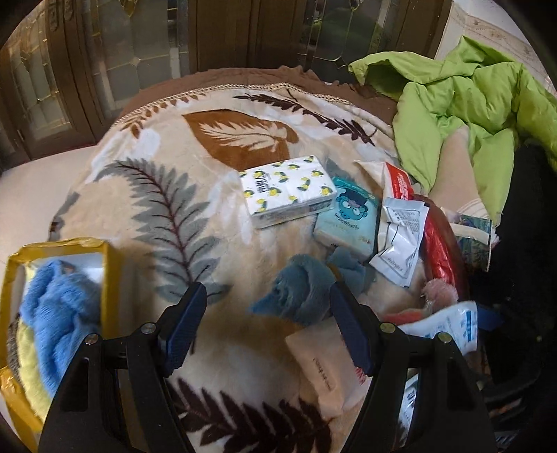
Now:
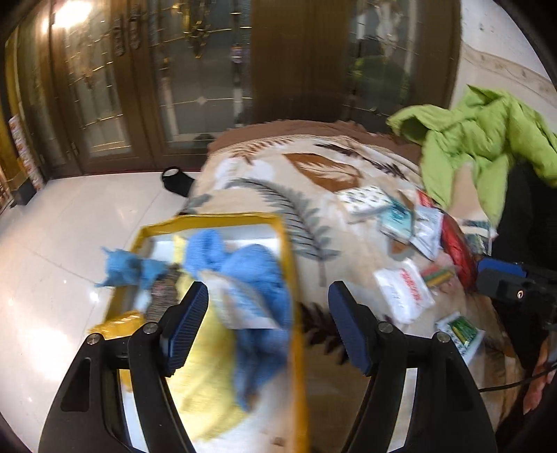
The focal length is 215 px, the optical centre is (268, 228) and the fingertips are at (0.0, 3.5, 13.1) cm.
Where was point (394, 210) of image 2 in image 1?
[346, 201]
